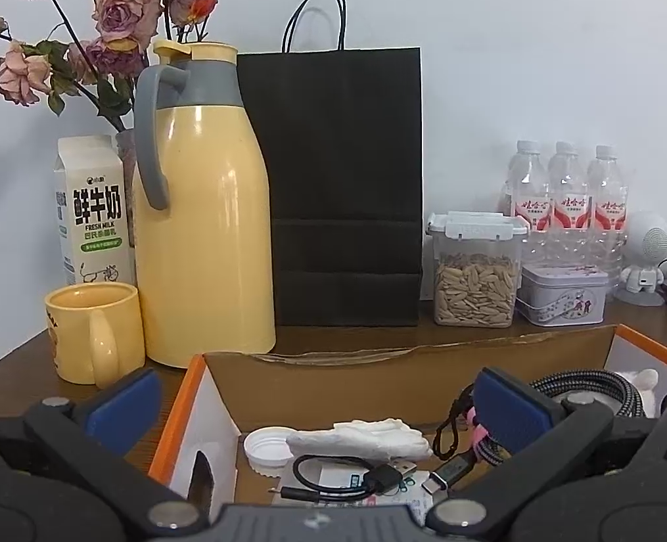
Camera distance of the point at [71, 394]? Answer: 39.0 cm
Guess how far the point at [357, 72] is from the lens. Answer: 53.0 cm
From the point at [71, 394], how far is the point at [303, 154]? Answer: 36.2 cm
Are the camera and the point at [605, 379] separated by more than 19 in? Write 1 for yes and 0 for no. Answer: 0
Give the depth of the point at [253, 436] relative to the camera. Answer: 31.5 cm
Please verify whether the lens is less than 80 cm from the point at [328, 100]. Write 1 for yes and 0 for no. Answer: 1
